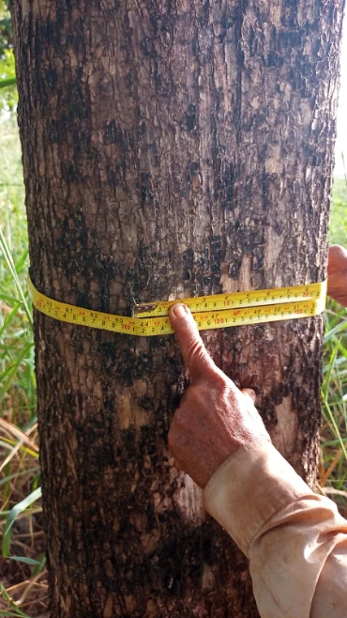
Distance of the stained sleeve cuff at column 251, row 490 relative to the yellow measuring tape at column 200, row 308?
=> It comes to 206mm.
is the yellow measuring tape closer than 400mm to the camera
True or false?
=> false
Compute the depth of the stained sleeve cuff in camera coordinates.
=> I'd say 807mm.
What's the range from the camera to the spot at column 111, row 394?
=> 892mm, roughly.
